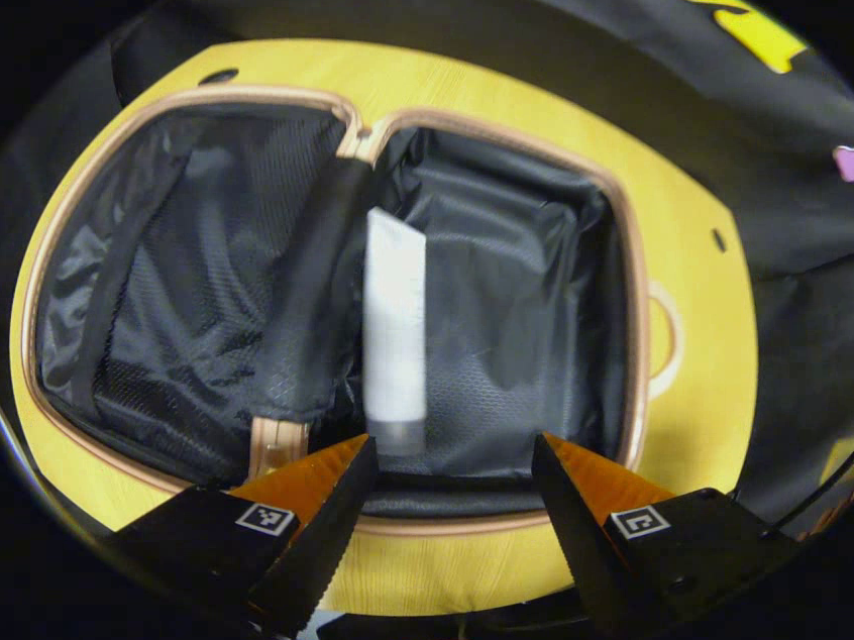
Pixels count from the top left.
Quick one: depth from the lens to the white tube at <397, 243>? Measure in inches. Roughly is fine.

I'd say 8 inches.

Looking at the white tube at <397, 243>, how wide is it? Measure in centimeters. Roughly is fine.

It's about 4 centimeters across.

